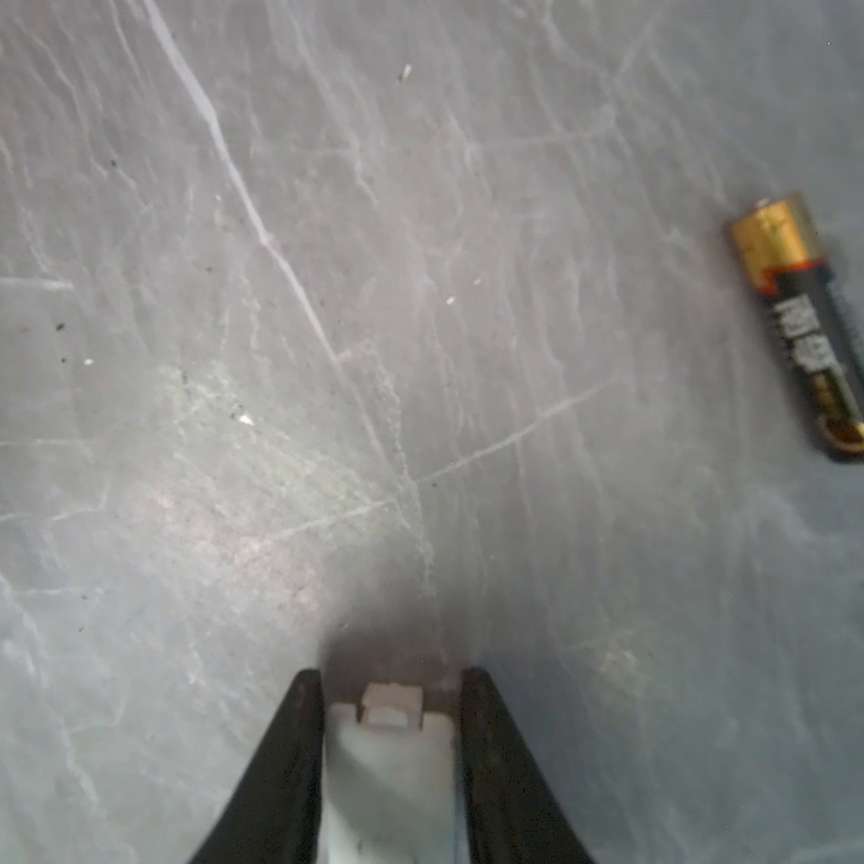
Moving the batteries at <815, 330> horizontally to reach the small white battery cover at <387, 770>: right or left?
left

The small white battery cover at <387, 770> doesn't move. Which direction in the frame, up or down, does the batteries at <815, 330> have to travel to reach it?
down

